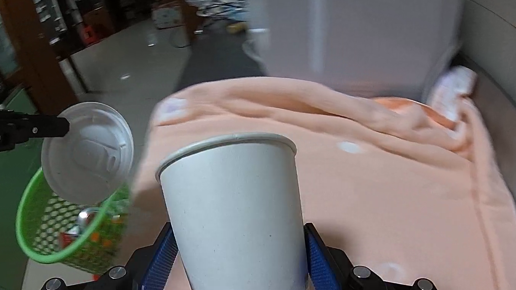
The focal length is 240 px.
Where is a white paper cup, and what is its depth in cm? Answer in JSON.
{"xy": [230, 191], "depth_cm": 8.7}
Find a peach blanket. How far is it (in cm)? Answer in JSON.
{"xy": [402, 187], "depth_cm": 21.7}
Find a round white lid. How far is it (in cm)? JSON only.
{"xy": [86, 165], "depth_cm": 18.3}
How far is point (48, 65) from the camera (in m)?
1.094
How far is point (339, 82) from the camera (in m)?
0.281
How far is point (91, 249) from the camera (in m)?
0.285
